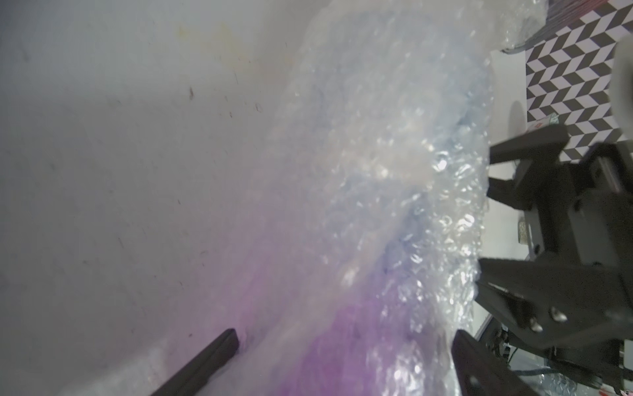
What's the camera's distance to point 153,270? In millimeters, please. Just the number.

108

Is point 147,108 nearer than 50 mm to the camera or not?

No

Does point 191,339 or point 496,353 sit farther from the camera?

point 496,353

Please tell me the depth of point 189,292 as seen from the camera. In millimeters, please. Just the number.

118

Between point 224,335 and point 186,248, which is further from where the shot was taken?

point 186,248

